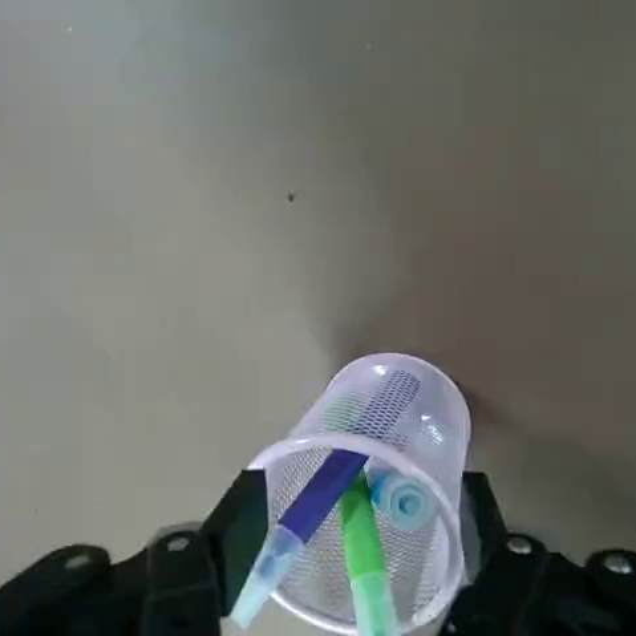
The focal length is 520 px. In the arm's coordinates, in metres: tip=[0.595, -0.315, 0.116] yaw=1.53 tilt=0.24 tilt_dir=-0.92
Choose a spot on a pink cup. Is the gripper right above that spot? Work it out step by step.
Pink cup: at (433, 413)
Where the gripper would land: (389, 437)
Gap right in the picture ≈ 0.012 m
Gap up in the picture ≈ -0.007 m (measured parallel to the ground, though from here the point appears above the landing spot)
Picture right, in the arm's axes = (cos(yaw), sin(yaw)) = (cos(1.53), sin(1.53)) = (0.041, 0.999)
Picture up, in the arm's axes = (-sin(yaw), cos(yaw)) = (-0.999, 0.041)
Move = gap right × picture right + gap up × picture up = 0.012 × (0.041, 0.999) + (-0.007) × (-0.999, 0.041) = (0.007, 0.012) m
Target = tip + move = (0.595, -0.315) + (0.007, 0.012) = (0.602, -0.303) m
Length of the move = √(0.007² + 0.012²) = 0.014 m
Lined up (within 0.02 m)? 0.014 < 0.02, so yes
